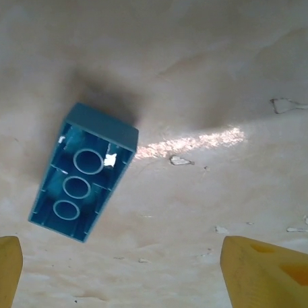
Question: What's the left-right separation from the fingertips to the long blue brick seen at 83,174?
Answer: Left by 1.7cm.

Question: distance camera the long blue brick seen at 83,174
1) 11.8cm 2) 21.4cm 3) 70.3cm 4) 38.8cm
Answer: 1

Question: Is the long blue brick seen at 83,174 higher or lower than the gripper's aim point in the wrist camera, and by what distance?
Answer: Up by 1.1cm.

